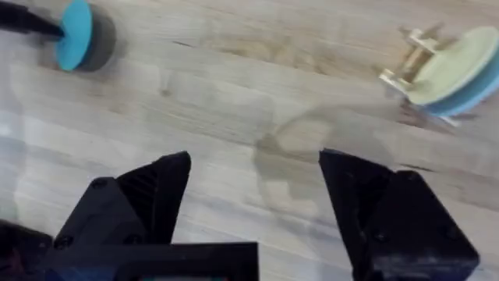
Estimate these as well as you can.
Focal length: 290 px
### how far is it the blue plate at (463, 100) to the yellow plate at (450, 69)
4.4 centimetres

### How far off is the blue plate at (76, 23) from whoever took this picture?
46.1 centimetres

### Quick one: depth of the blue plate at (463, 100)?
32.4 centimetres

